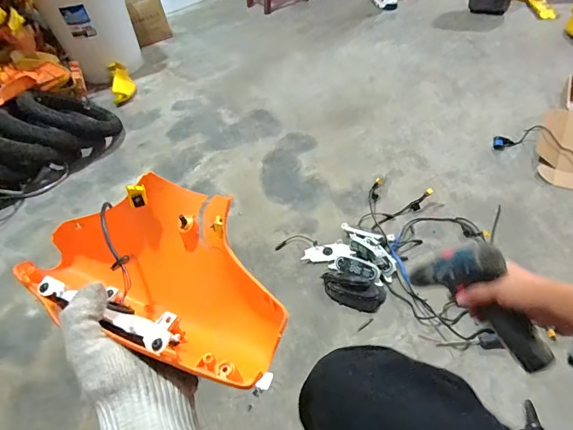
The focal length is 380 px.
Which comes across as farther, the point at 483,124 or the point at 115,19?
the point at 115,19

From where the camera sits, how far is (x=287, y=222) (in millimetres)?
1183

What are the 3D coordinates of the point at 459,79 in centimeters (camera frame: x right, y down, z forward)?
(76.5, -60.0, 164.9)

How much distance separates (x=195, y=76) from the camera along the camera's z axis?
1.911 metres

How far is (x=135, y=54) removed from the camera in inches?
80.43

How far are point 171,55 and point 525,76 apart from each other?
5.721 ft

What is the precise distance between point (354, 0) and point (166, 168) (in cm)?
179.0

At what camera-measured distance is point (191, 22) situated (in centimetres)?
239.1

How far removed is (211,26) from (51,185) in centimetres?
142.0

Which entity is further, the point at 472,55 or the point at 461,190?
the point at 472,55

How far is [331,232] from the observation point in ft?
3.679

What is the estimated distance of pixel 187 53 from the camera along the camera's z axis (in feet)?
6.870

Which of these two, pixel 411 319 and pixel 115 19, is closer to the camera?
pixel 411 319

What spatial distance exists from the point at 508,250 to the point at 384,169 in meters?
0.464

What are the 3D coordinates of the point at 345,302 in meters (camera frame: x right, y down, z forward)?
(0.151, 0.225, 0.966)

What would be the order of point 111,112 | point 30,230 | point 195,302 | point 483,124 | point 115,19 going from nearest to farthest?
1. point 195,302
2. point 30,230
3. point 483,124
4. point 111,112
5. point 115,19

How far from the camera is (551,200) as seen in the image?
1121 millimetres

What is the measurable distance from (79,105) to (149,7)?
88.6 centimetres

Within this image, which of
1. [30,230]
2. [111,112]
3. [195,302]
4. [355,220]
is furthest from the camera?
[111,112]

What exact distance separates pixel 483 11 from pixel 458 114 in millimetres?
951

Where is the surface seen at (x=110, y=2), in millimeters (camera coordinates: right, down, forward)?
(-834, -1009, 1823)

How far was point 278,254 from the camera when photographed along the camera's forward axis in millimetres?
1098

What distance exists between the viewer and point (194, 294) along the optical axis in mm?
403
